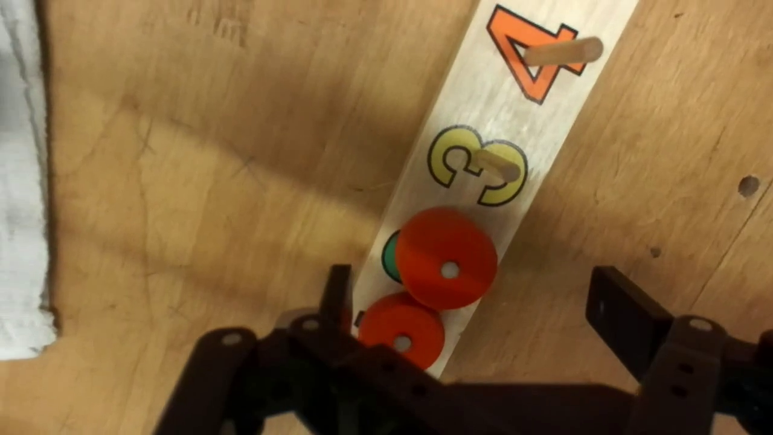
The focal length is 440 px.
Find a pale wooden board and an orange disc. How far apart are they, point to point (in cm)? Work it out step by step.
Pale wooden board: pixel (481, 101), depth: about 16.8 cm
Orange disc: pixel (444, 249), depth: about 16.3 cm
Difference across the image: about 5.8 cm
Depth difference = 16.8 - 16.3 = 0.5 cm
Straight-line distance = sqrt(difference across the image^2 + depth difference^2) = sqrt(5.8^2 + 0.5^2) = 5.8 cm
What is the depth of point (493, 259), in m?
0.165
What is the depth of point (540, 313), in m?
0.211
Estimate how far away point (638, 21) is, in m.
0.174
